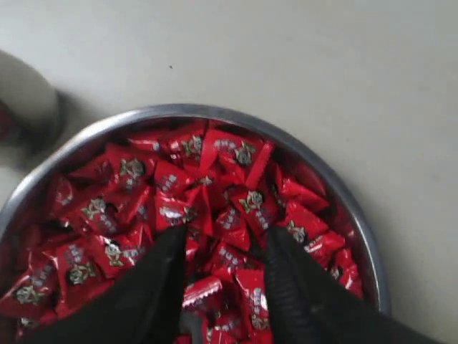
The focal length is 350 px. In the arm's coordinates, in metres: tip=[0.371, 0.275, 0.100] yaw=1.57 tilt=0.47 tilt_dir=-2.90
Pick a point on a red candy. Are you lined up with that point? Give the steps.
Red candy: at (301, 222)
Where the gripper would land: (243, 224)
Offset right in the picture ~ 0.036 m
Offset up in the picture ~ 0.002 m
Picture right, in the arm's axes = (cos(yaw), sin(yaw)) = (cos(1.57), sin(1.57)) = (0.001, 1.000)
Picture up, in the arm's axes = (-sin(yaw), cos(yaw)) = (-1.000, 0.001)
Move = offset right * picture right + offset up * picture up = 0.036 * (0.001, 1.000) + 0.002 * (-1.000, 0.001) = (-0.002, 0.036) m
Goal = tip + move = (0.371, 0.275) + (-0.002, 0.036) = (0.369, 0.311) m
Distance to move = sqrt((-0.002)**2 + 0.036**2) = 0.036 m
Lined up (within 0.02 m)? 0.036 >= 0.02, so no
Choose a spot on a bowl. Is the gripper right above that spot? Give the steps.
Bowl: at (346, 218)
Where the gripper would land: (243, 224)
Offset right in the picture ~ 0.059 m
Offset up in the picture ~ 0.006 m
Picture right, in the arm's axes = (cos(yaw), sin(yaw)) = (cos(1.57), sin(1.57)) = (0.001, 1.000)
Picture up, in the arm's axes = (-sin(yaw), cos(yaw)) = (-1.000, 0.001)
Move = offset right * picture right + offset up * picture up = 0.059 * (0.001, 1.000) + 0.006 * (-1.000, 0.001) = (-0.006, 0.059) m
Goal = tip + move = (0.371, 0.275) + (-0.006, 0.059) = (0.365, 0.334) m
Distance to move = sqrt((-0.006)**2 + 0.059**2) = 0.059 m
Lined up (within 0.02 m)? 0.059 >= 0.02, so no
